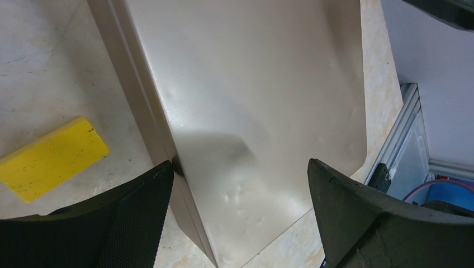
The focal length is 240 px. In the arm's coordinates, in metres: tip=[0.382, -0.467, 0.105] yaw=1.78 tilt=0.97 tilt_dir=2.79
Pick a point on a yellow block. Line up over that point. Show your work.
Yellow block: at (51, 159)
Going straight down, the gripper lands at: (231, 162)
Error right in the picture ~ -0.093 m
Error up in the picture ~ 0.005 m
Picture right, in the arm's axes = (cos(yaw), sin(yaw)) = (cos(1.78), sin(1.78)) = (-0.208, 0.978)
Picture up, in the arm's axes = (-sin(yaw), cos(yaw)) = (-0.978, -0.208)
Move = error right * picture right + error up * picture up = -0.093 * (-0.208, 0.978) + 0.005 * (-0.978, -0.208) = (0.014, -0.092) m
Target = tip + move = (0.382, -0.467) + (0.014, -0.092) = (0.396, -0.559) m
Distance to move = sqrt(0.014**2 + (-0.092)**2) = 0.093 m
Lined up already (within 0.02 m)? 0.093 >= 0.02, so no
